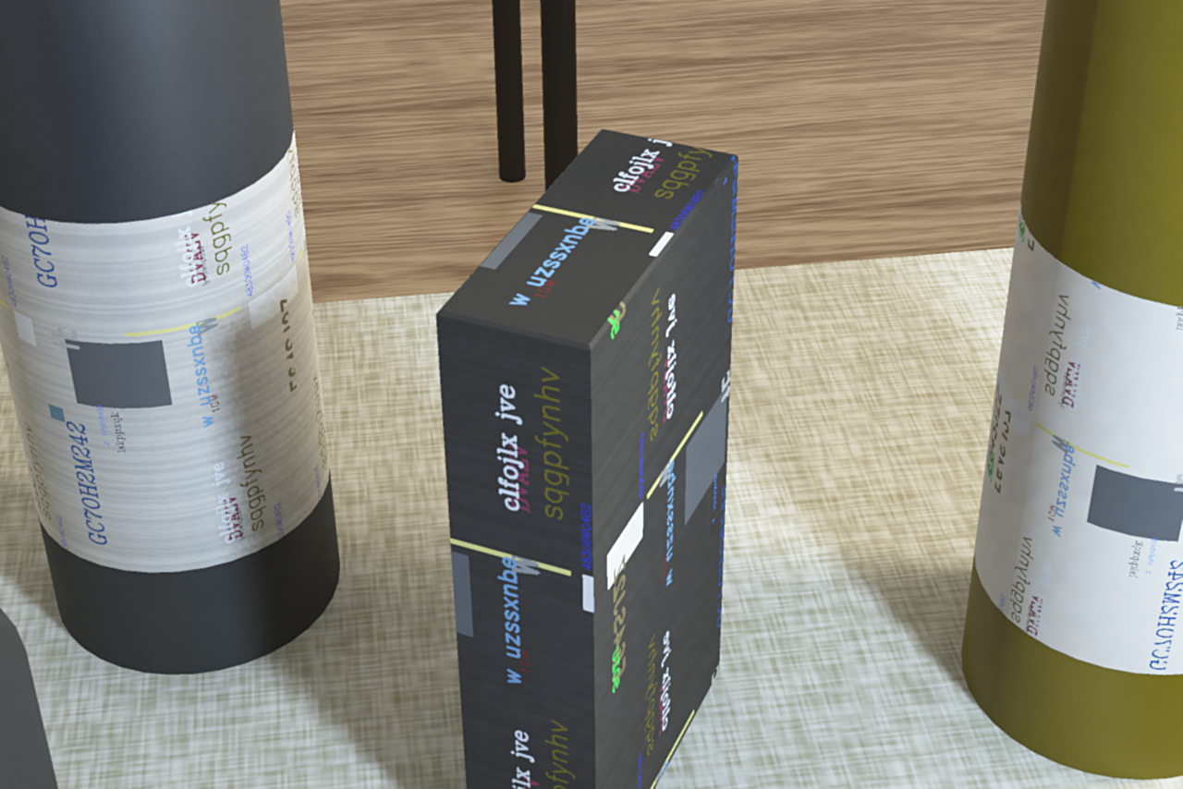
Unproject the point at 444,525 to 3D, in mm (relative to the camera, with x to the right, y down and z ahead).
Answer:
(-48, 42, 654)

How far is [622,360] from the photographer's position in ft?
1.47

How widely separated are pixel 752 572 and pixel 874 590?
3.8cm

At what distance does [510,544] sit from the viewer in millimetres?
469

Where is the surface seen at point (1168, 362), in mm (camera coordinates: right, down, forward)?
(138, -8, 481)

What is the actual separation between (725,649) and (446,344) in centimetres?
19.8

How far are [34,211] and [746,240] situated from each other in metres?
1.51

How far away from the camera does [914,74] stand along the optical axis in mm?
2276

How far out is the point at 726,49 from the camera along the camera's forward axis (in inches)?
91.82

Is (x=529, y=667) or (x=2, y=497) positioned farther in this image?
(x=2, y=497)

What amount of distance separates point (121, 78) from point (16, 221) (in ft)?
0.18

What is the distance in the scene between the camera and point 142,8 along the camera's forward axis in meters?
0.48

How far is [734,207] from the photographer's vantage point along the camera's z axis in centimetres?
50.2

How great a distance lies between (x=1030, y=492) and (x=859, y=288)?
24.9 centimetres

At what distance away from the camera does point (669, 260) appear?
463 mm

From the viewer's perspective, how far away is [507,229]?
2.00 m

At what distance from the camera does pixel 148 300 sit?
1.713ft

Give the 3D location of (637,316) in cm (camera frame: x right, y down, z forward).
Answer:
(1.0, -1.7, 45.1)

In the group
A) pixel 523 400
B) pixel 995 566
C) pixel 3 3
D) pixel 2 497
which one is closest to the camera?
pixel 523 400

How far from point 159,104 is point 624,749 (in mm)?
201

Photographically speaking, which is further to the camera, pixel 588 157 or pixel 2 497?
pixel 2 497

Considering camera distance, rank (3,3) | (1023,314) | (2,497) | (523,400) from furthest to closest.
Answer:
(2,497) → (1023,314) → (3,3) → (523,400)

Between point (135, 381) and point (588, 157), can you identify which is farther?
point (135, 381)
